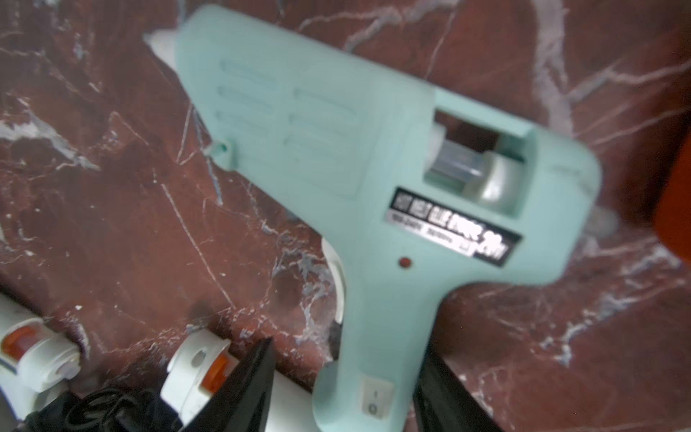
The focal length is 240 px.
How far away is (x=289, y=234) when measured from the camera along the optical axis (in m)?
0.095

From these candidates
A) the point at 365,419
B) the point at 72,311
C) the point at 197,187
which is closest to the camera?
the point at 365,419

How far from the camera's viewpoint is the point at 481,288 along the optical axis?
83 millimetres

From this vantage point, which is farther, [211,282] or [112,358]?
[112,358]

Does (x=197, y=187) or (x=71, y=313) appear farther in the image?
(x=71, y=313)

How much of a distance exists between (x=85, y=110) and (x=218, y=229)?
7.2cm

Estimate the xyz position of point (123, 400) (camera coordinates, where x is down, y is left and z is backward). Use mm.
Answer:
(103, 127, -143)

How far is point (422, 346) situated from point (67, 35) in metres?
0.163

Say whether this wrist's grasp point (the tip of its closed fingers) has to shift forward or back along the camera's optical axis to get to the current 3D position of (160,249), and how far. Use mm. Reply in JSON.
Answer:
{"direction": "forward", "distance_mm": 21}

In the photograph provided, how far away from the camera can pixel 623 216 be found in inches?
2.60

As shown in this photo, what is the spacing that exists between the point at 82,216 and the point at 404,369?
16.3 cm

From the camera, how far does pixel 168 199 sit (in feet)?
0.345

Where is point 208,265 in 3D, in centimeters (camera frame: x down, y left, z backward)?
(2.3, 6.0, -11.1)

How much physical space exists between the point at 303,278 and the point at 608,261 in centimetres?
9.8

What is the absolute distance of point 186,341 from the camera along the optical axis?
0.111 meters

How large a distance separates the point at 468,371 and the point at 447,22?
0.362 ft

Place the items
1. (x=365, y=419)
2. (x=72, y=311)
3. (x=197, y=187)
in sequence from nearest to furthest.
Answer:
(x=365, y=419), (x=197, y=187), (x=72, y=311)

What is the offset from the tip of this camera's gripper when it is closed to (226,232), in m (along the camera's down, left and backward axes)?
(-0.043, 0.049, -0.008)

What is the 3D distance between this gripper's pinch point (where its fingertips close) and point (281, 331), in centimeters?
3.3

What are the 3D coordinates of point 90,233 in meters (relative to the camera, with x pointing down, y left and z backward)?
(0.010, 0.129, -0.126)

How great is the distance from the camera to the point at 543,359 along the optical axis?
8.5cm

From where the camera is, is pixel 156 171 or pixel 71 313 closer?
pixel 156 171

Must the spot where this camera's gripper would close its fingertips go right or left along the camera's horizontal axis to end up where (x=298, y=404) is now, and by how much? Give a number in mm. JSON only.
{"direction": "left", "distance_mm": 19}

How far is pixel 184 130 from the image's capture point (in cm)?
9.2

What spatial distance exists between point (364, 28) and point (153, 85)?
7.9 cm

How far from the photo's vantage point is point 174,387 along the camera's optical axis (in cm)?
10.7

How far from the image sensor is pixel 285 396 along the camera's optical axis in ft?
0.356
